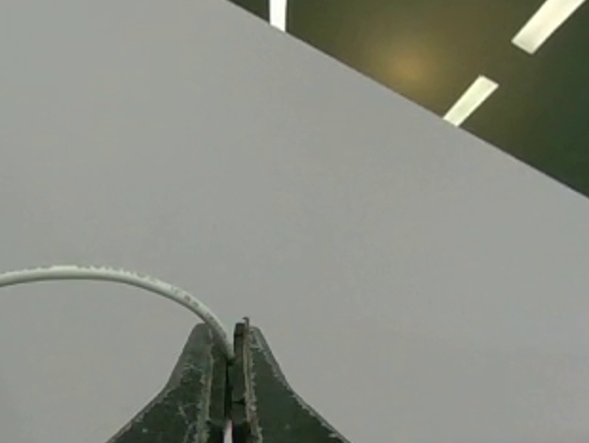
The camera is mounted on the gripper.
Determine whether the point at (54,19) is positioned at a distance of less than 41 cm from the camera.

nope

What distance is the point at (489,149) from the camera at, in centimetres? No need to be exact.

61 cm

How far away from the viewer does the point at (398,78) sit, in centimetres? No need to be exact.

236 cm

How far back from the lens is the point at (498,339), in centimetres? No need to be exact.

60 cm

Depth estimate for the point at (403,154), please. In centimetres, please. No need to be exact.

61 cm

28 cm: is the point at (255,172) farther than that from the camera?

yep

